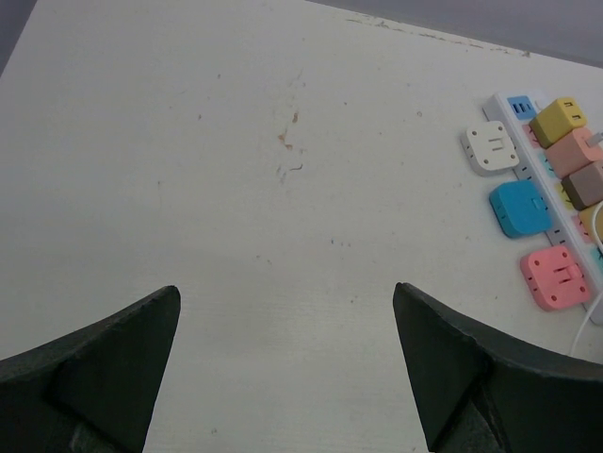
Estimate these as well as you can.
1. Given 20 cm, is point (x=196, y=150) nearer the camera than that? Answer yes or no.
no
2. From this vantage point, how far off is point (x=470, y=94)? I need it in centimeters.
About 50 cm.
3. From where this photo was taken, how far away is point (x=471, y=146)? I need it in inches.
It's about 18 in away.
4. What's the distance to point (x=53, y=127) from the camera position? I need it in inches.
That's 14 in.
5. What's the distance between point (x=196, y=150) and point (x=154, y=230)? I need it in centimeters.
Somewhere around 10 cm.
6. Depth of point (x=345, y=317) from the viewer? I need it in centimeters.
35 cm from the camera.
